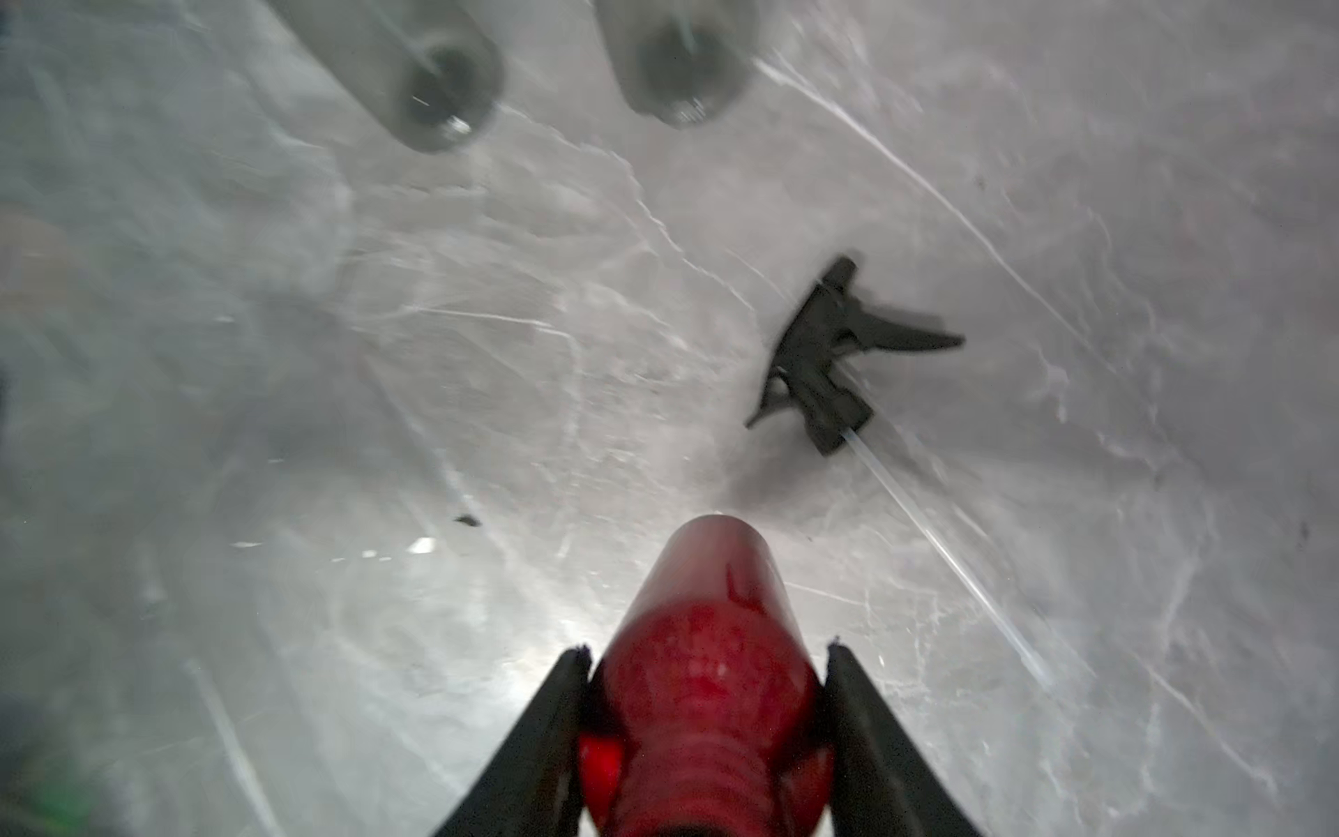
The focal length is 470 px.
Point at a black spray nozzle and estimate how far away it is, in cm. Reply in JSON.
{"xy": [834, 329], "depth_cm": 23.2}
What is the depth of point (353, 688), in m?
0.269
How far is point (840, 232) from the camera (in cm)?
25.1
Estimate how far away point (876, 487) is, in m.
0.233
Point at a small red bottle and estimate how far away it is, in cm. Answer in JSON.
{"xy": [704, 754], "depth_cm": 6.4}
